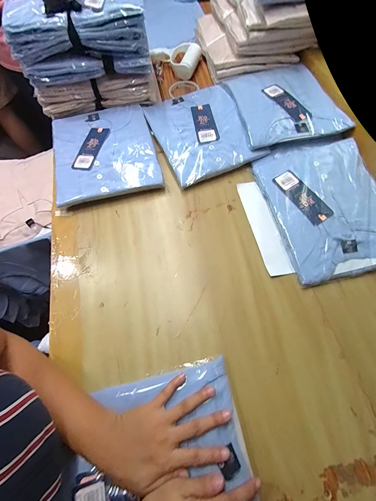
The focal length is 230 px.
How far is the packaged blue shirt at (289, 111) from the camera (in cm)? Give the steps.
Edges: (249, 144), (354, 122)
Real size ≈ 23.7 cm
Apparent size = √((354 − 249)² + (144 − 122)²) = 107 px
Depth = focal length × real size / apparent size = 230 × 23.7 / 107 = 50.9 cm
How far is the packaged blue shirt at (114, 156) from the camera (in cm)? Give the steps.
Edges: (54, 165), (154, 144)
Real size ≈ 22.2 cm
Apparent size = √((154 − 54)² + (165 − 144)²) = 102 px
Depth = focal length × real size / apparent size = 230 × 22.2 / 102 = 50.1 cm
